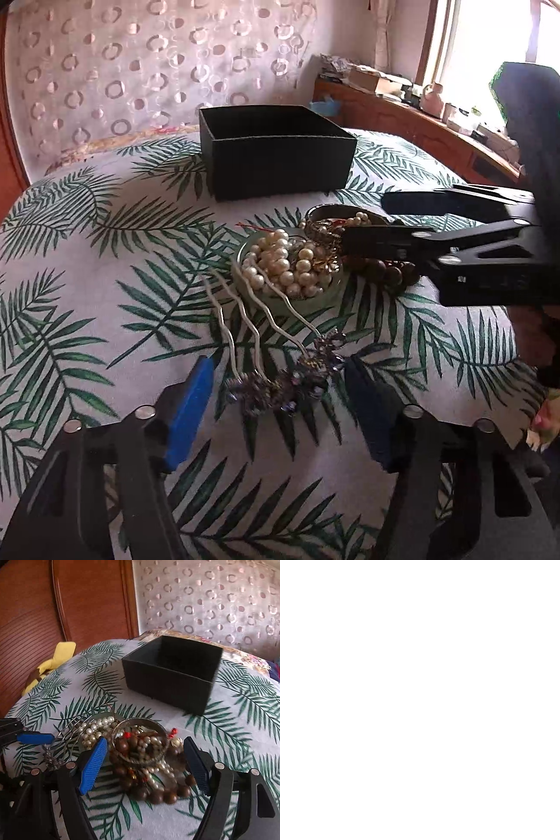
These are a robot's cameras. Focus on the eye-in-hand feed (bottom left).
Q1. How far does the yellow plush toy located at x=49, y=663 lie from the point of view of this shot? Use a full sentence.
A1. Seen from the camera, the yellow plush toy located at x=49, y=663 lies at a depth of 19.7 inches.

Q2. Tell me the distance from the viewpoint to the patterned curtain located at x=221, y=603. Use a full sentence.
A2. From where the picture was taken, the patterned curtain located at x=221, y=603 is about 46.7 inches away.

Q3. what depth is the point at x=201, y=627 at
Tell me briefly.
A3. The depth of the point at x=201, y=627 is 63.6 inches.

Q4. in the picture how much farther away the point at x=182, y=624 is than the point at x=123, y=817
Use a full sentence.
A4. From the camera, the point at x=182, y=624 is more distant than the point at x=123, y=817 by 65.2 inches.

